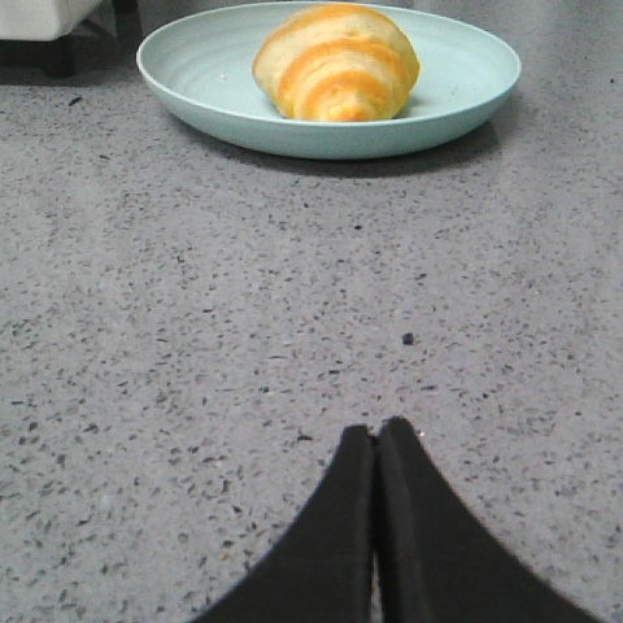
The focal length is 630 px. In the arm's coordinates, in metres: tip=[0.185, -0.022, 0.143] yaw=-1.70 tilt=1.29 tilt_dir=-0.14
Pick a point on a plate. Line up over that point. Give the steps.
Plate: at (466, 91)
Spot straight below the gripper: (382, 582)
Error right in the image ≈ 0.057 m
Error up in the image ≈ 0.294 m
Image right, in the arm's axes = (cos(yaw), sin(yaw)) = (cos(-1.70), sin(-1.70)) = (-0.129, -0.992)
Image up, in the arm's axes = (-sin(yaw), cos(yaw)) = (0.992, -0.129)
Move = error right * image right + error up * image up = 0.057 * (-0.129, -0.992) + 0.294 * (0.992, -0.129) = (0.284, -0.094) m
Goal = tip + move = (0.185, -0.022) + (0.284, -0.094) = (0.469, -0.116) m
Distance to move = sqrt(0.284^2 + (-0.094)^2) = 0.299 m
Lined up already (within 0.02 m)? 0.299 >= 0.02, so no
